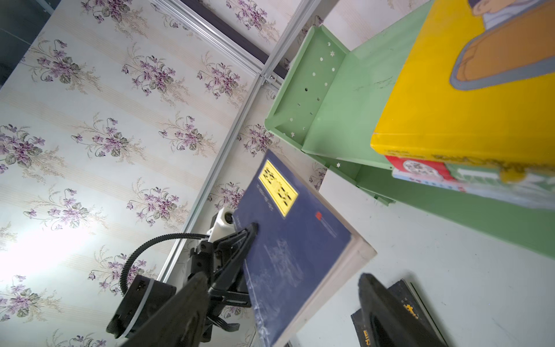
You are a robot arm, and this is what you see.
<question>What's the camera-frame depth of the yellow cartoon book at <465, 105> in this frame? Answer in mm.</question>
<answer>about 92 mm</answer>
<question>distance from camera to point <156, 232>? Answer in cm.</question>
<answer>about 63.9 cm</answer>
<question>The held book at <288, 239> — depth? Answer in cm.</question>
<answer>about 20.5 cm</answer>
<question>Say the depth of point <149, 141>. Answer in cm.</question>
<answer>about 62.5 cm</answer>
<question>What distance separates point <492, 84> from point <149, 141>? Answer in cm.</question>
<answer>about 74.7 cm</answer>
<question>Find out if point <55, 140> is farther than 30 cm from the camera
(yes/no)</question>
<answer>yes</answer>
